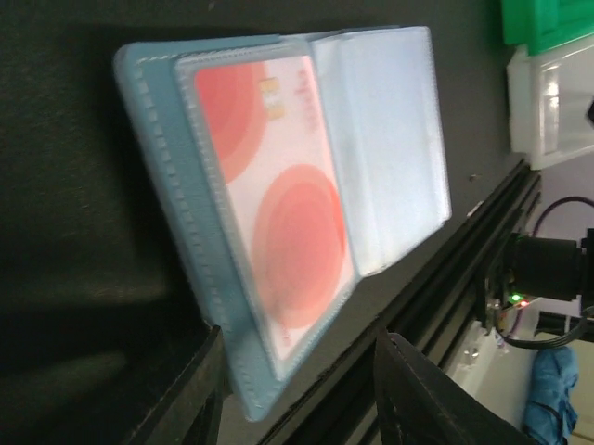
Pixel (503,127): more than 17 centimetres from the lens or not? yes
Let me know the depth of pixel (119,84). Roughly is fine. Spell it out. eight centimetres
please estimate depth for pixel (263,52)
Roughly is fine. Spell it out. ten centimetres
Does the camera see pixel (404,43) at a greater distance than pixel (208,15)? yes
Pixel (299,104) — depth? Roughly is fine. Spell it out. twelve centimetres
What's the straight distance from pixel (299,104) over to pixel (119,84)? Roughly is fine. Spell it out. six centimetres
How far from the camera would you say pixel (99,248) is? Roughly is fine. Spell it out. eight centimetres
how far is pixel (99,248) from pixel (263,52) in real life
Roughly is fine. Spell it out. seven centimetres
